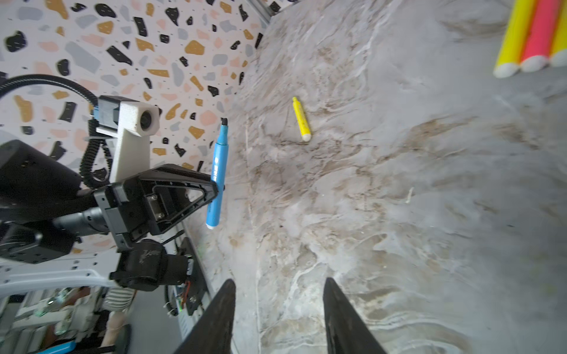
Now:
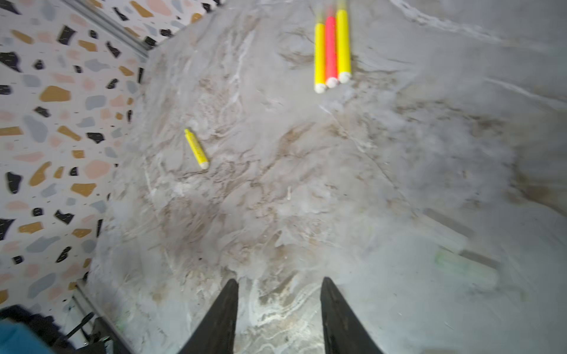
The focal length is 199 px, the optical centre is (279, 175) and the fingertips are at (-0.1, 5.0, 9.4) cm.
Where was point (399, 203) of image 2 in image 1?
out of view
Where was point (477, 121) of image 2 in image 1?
out of view
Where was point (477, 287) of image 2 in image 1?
out of view
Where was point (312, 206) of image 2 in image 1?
[443, 222]
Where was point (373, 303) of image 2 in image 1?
out of view
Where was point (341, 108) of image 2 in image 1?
[538, 103]
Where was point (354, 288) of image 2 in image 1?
[490, 350]
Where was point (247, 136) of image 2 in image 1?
[364, 117]
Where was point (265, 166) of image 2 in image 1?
[382, 155]
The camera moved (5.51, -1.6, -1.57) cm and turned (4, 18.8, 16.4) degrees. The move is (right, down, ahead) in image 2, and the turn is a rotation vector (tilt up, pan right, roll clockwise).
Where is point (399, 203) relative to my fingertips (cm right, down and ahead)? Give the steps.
Match in image 1: out of view, so can't triangulate
Depth by eye ~ 19.7 cm
Right of the camera = (x - centre x) * depth / focal length = (399 - 279) * 19.7 / 199 = 11.9 cm
Down from the camera = (y - centre y) * depth / focal length = (203 - 175) * 19.7 / 199 = 2.8 cm
Offset = (right, down, depth) - fingertips = (11.9, 2.8, 19.7) - (-0.1, 5.0, 9.4) = (12.0, -2.2, 10.3) cm
Would closing now pinch that exact spot? no
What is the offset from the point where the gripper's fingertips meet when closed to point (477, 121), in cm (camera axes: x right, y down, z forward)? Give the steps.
Match in image 1: out of view, so can't triangulate
Depth by eye ~ 17.9 cm
Right of the camera ~ 17.8 cm
Down from the camera ~ -4.5 cm
Offset = (right, down, depth) - fingertips = (17.8, -4.5, 17.9) - (-0.1, 5.0, 9.4) = (17.9, -9.5, 8.5) cm
Would closing now pinch that exact spot? no
